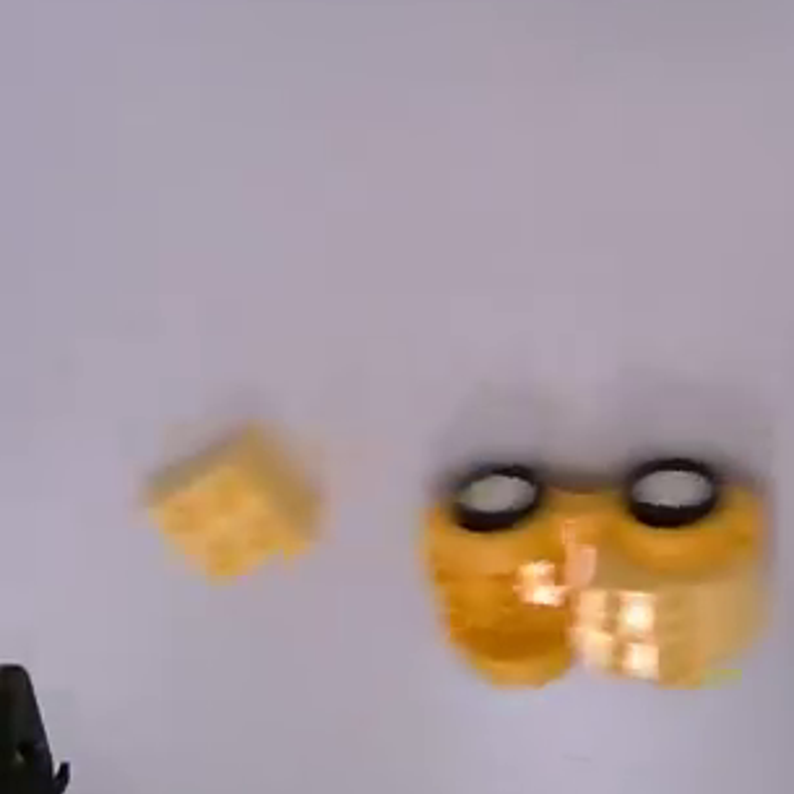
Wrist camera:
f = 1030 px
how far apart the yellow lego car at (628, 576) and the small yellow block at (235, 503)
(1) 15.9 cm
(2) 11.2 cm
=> (2)
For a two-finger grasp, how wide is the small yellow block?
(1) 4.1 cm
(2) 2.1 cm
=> (1)
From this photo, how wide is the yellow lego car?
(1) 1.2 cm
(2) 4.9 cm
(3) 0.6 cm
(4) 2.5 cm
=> (2)
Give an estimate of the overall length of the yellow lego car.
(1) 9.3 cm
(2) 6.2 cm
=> (1)
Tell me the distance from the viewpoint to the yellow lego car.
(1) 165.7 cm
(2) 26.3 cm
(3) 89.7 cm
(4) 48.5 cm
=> (2)
